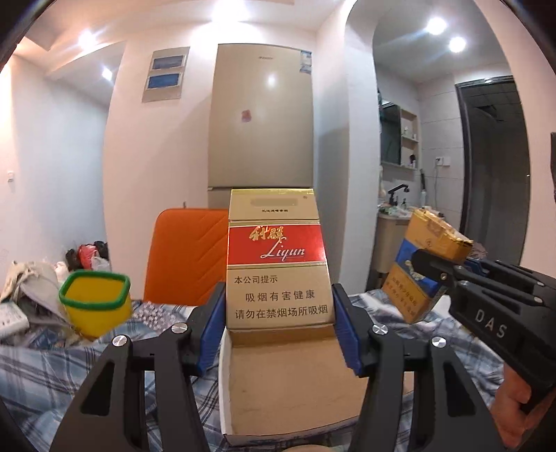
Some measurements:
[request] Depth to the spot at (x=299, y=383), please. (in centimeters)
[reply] Close to 23.5 cm.
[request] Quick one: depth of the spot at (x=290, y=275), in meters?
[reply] Roughly 0.114 m from the viewpoint.
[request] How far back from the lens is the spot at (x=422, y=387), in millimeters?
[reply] 49 mm or so.
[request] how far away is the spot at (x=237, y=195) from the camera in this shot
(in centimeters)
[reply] Depth: 14.3 cm.
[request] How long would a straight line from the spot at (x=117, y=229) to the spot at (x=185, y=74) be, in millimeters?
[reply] Best guess: 1296 mm.
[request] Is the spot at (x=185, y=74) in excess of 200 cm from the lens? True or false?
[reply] False
